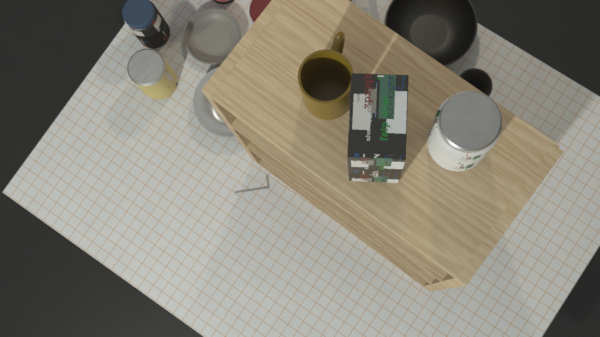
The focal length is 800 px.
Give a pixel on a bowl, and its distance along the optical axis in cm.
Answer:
[435, 26], 158.2 cm

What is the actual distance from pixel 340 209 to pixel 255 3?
1.454 ft

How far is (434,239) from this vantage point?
998mm

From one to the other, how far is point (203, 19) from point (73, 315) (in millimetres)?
1011

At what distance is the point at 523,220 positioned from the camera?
59.45 inches

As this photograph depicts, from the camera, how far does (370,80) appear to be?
86.6 centimetres

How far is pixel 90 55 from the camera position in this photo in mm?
2317

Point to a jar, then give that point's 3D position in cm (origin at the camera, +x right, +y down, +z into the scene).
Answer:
(464, 130), at (18.4, -4.2, 88.9)

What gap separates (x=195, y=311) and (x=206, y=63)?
48.8 centimetres

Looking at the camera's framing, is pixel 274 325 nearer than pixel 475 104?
No

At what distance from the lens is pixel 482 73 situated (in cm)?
147.3

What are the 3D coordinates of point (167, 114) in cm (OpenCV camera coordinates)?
(-26.5, -10.9, 159.6)

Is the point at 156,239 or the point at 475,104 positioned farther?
the point at 156,239

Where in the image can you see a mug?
(327,81)

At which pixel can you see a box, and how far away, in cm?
(377, 127), 85.6 cm

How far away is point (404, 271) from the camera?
4.903 ft

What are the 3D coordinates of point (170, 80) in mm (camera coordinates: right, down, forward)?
(-252, -171, 1549)

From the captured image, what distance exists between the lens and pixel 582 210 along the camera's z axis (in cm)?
150.5

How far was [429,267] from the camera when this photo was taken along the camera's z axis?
115.9 cm

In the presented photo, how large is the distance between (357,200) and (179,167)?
25.39 inches

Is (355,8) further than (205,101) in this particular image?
No
